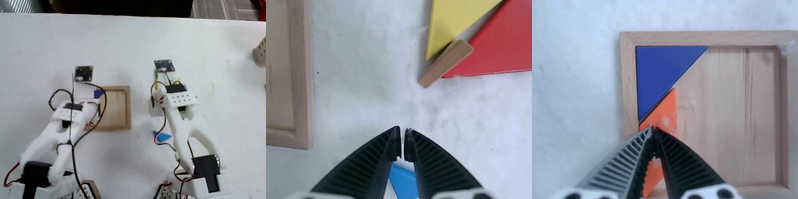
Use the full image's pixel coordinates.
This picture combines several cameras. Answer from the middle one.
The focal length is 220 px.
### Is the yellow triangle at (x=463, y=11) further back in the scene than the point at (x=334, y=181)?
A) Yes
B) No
A

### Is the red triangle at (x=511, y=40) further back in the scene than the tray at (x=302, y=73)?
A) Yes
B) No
B

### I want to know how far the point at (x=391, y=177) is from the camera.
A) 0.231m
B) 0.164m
B

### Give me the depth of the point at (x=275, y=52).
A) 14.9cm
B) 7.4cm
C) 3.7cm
A

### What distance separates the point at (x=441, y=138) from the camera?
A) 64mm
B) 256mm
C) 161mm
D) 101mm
C

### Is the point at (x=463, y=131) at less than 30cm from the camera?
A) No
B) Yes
B

